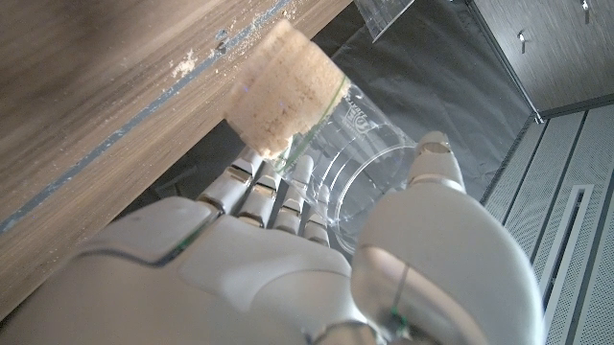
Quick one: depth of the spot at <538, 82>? Approximately 168.3cm.
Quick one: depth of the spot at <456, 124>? Approximately 79.6cm.
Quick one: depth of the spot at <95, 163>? Approximately 23.0cm.
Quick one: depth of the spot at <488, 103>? Approximately 86.2cm.
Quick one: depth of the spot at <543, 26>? Approximately 147.4cm.
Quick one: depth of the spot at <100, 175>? Approximately 25.9cm.
